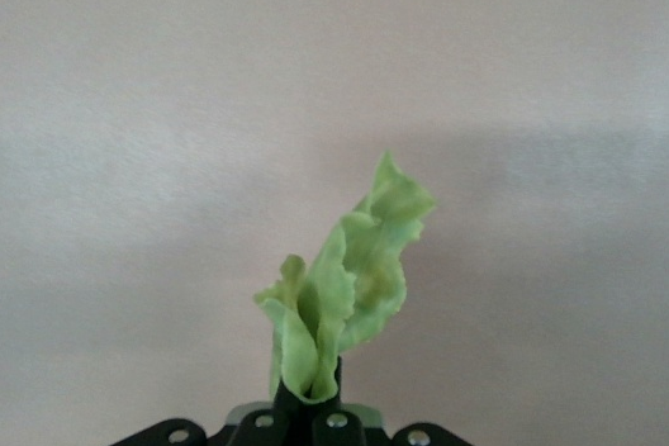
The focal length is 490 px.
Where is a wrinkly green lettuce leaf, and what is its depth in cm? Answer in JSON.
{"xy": [327, 308], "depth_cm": 13.3}
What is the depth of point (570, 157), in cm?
26.3
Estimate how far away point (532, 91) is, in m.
0.259
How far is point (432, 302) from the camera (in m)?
0.269
